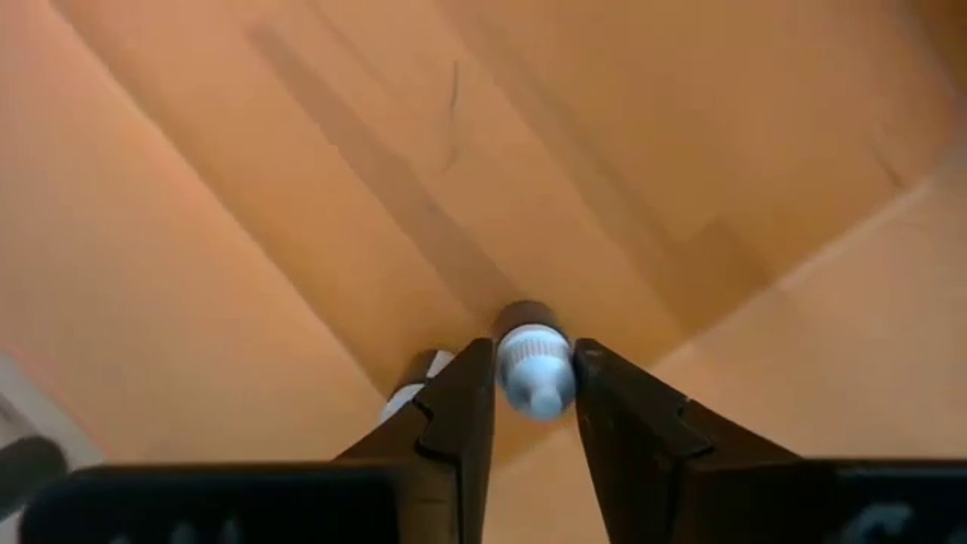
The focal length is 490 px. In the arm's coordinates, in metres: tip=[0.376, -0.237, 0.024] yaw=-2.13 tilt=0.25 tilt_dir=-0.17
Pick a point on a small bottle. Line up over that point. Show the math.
Small bottle: at (532, 367)
Going straight down, the gripper lands at: (536, 356)
Offset right in the picture ~ -0.001 m
Offset up in the picture ~ 0.002 m
Picture right, in the arm's axes = (cos(yaw), sin(yaw)) = (cos(-2.13), sin(-2.13)) = (-0.531, -0.848)
Picture up, in the arm's axes = (-sin(yaw), cos(yaw)) = (0.848, -0.531)
Move = offset right * picture right + offset up * picture up = -0.001 * (-0.531, -0.848) + 0.002 * (0.848, -0.531) = (0.002, 0.000) m
New position = tip + move = (0.376, -0.237) + (0.002, 0.000) = (0.378, -0.237) m
Length of the move = sqrt(0.002**2 + 0.000**2) = 0.002 m
Lined up before moving (within 0.02 m)? 0.002 < 0.02, so yes
